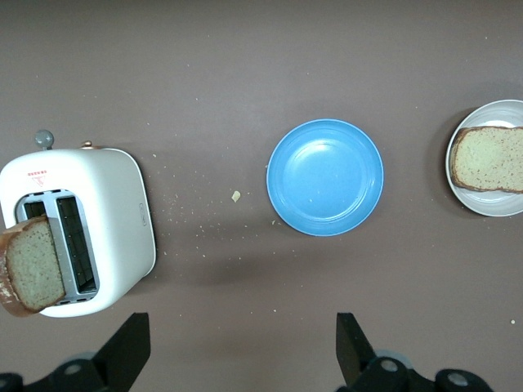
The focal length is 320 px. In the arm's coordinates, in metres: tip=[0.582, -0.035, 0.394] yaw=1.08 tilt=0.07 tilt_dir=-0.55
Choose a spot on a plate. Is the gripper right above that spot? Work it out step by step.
Plate: pixel (325, 167)
Spot straight below the gripper: (259, 199)
Gap right in the image ≈ 0.115 m
Gap up in the image ≈ 0.055 m
Image right, in the arm's axes = (cos(yaw), sin(yaw)) = (cos(1.08), sin(1.08)) = (0.471, 0.882)
Image up, in the arm's axes = (-sin(yaw), cos(yaw)) = (-0.882, 0.471)
Move = gap right · image right + gap up · image up = 0.115 · (0.471, 0.882) + 0.055 · (-0.882, 0.471) = (0.006, 0.127) m
Target = tip + move = (0.582, -0.035) + (0.006, 0.127) = (0.588, 0.092) m
Length of the move = √(0.006² + 0.127²) = 0.127 m
Lined up (within 0.02 m)? 0.127 ≥ 0.02, so no
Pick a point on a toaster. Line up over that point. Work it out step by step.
Toaster: pixel (87, 188)
Spot straight below the gripper: (259, 199)
Gap right in the image ≈ -0.212 m
Gap up in the image ≈ 0.044 m
Image right, in the arm's axes = (cos(yaw), sin(yaw)) = (cos(1.08), sin(1.08)) = (0.471, 0.882)
Image up, in the arm's axes = (-sin(yaw), cos(yaw)) = (-0.882, 0.471)
Move = gap right · image right + gap up · image up = -0.212 · (0.471, 0.882) + 0.044 · (-0.882, 0.471) = (-0.139, -0.166) m
Target = tip + move = (0.582, -0.035) + (-0.139, -0.166) = (0.443, -0.201) m
Length of the move = √((-0.139)² + (-0.166)²) = 0.217 m
Lined up before moving (within 0.02 m)? 0.217 ≥ 0.02, so no
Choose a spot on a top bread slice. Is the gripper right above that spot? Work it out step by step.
Top bread slice: pixel (31, 285)
Spot straight below the gripper: (259, 199)
Gap right in the image ≈ -0.260 m
Gap up in the image ≈ -0.062 m
Image right, in the arm's axes = (cos(yaw), sin(yaw)) = (cos(1.08), sin(1.08)) = (0.471, 0.882)
Image up, in the arm's axes = (-sin(yaw), cos(yaw)) = (-0.882, 0.471)
Move = gap right · image right + gap up · image up = -0.260 · (0.471, 0.882) + (-0.062) · (-0.882, 0.471) = (-0.068, -0.259) m
Target = tip + move = (0.582, -0.035) + (-0.068, -0.259) = (0.514, -0.294) m
Length of the move = √((-0.068)² + (-0.259)²) = 0.268 m
Lined up (within 0.02 m)? 0.268 ≥ 0.02, so no
